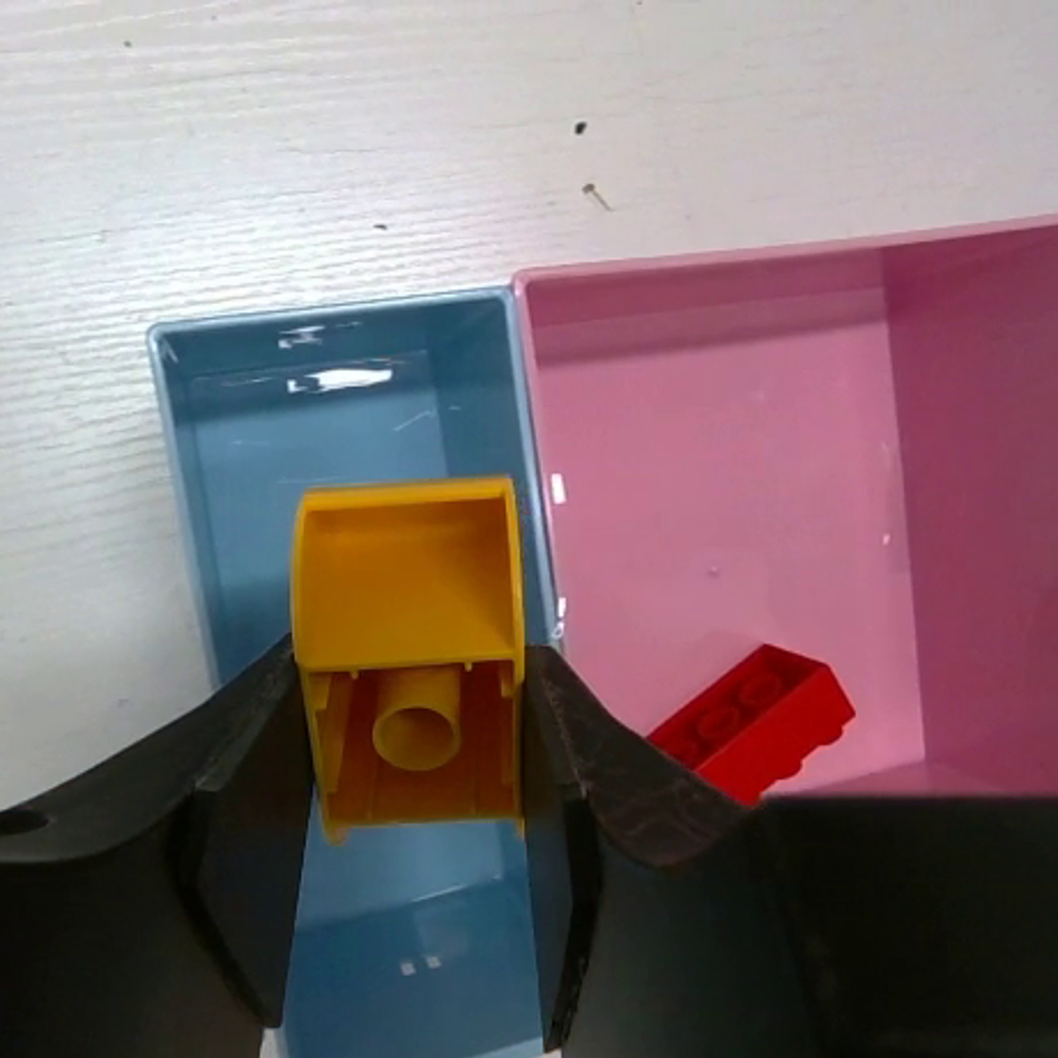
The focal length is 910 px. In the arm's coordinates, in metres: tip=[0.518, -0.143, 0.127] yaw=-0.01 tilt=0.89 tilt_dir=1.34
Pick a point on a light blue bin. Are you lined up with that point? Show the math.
Light blue bin: pixel (410, 999)
Where the gripper would land, going straight down: (419, 662)
Offset right in the image ≈ 0.011 m
Offset up in the image ≈ -0.089 m
Image right, in the arm's axes = (cos(yaw), sin(yaw)) = (cos(-0.01), sin(-0.01)) = (1.000, -0.010)
Image up, in the arm's axes = (-sin(yaw), cos(yaw)) = (0.010, 1.000)
Move = offset right · image right + offset up · image up = 0.011 · (1.000, -0.010) + (-0.089) · (0.010, 1.000) = (0.010, -0.089) m
New position = tip + move = (0.518, -0.143) + (0.010, -0.089) = (0.528, -0.232) m
Distance to move = √(0.010² + (-0.089)²) = 0.090 m
Lined up (within 0.02 m)? 0.090 ≥ 0.02, so no
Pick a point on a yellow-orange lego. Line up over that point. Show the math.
Yellow-orange lego: pixel (405, 573)
Where the gripper would land, going straight down: (419, 662)
Offset right in the image ≈ -0.004 m
Offset up in the image ≈ 0.015 m
Image right, in the arm's axes = (cos(yaw), sin(yaw)) = (cos(-0.01), sin(-0.01)) = (1.000, -0.010)
Image up, in the arm's axes = (-sin(yaw), cos(yaw)) = (0.010, 1.000)
Move = offset right · image right + offset up · image up = -0.004 · (1.000, -0.010) + 0.015 · (0.010, 1.000) = (-0.004, 0.015) m
New position = tip + move = (0.518, -0.143) + (-0.004, 0.015) = (0.514, -0.128) m
Distance to move = √((-0.004)² + 0.015²) = 0.016 m
Lined up to begin with (within 0.02 m)? 0.016 < 0.02, so yes
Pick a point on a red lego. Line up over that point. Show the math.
Red lego: pixel (748, 734)
Where the gripper would land, going straight down: (419, 662)
Offset right in the image ≈ 0.109 m
Offset up in the image ≈ -0.034 m
Image right, in the arm's axes = (cos(yaw), sin(yaw)) = (cos(-0.01), sin(-0.01)) = (1.000, -0.010)
Image up, in the arm's axes = (-sin(yaw), cos(yaw)) = (0.010, 1.000)
Move = offset right · image right + offset up · image up = 0.109 · (1.000, -0.010) + (-0.034) · (0.010, 1.000) = (0.109, -0.035) m
New position = tip + move = (0.518, -0.143) + (0.109, -0.035) = (0.627, -0.178) m
Distance to move = √(0.109² + (-0.035)²) = 0.114 m
Lined up to begin with (within 0.02 m)? 0.114 ≥ 0.02, so no
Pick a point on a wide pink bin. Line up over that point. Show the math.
Wide pink bin: pixel (819, 449)
Where the gripper would land, going straight down: (419, 662)
Offset right in the image ≈ 0.153 m
Offset up in the image ≈ 0.049 m
Image right, in the arm's axes = (cos(yaw), sin(yaw)) = (cos(-0.01), sin(-0.01)) = (1.000, -0.010)
Image up, in the arm's axes = (-sin(yaw), cos(yaw)) = (0.010, 1.000)
Move = offset right · image right + offset up · image up = 0.153 · (1.000, -0.010) + 0.049 · (0.010, 1.000) = (0.153, 0.047) m
New position = tip + move = (0.518, -0.143) + (0.153, 0.047) = (0.671, -0.096) m
Distance to move = √(0.153² + 0.047²) = 0.160 m
Lined up to begin with (within 0.02 m)? 0.160 ≥ 0.02, so no
